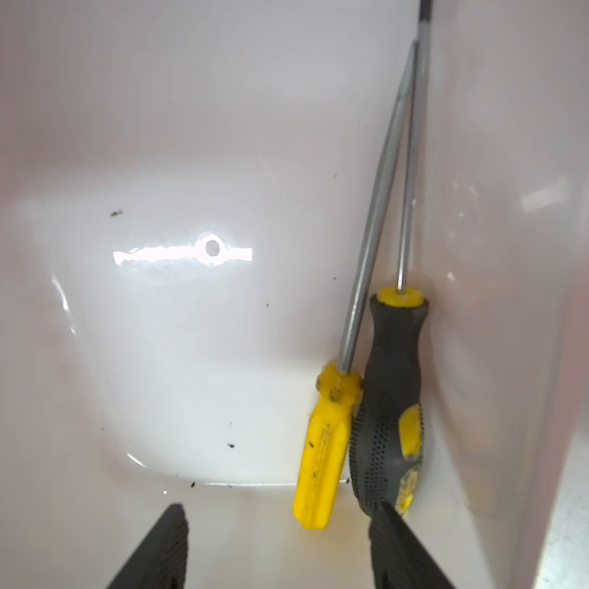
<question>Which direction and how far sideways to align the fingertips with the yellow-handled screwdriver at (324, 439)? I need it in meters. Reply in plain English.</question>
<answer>With respect to the gripper tips, the lateral displacement of the yellow-handled screwdriver at (324, 439) is 0.012 meters to the right.</answer>
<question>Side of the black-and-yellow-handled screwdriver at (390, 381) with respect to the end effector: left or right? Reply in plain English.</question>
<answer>Horizontally, the black-and-yellow-handled screwdriver at (390, 381) is offset from the gripper to the right.</answer>
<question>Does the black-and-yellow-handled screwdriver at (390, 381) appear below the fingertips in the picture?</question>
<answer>No.</answer>
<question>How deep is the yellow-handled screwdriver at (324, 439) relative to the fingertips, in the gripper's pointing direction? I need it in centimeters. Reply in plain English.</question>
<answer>The axial distance from the jaws to the yellow-handled screwdriver at (324, 439) is 3.9 centimeters.</answer>
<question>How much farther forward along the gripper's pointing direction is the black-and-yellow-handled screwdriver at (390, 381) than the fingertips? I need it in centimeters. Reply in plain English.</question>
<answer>The remaining forward travel before the fingers are even with the black-and-yellow-handled screwdriver at (390, 381) is 4.0 centimeters.</answer>
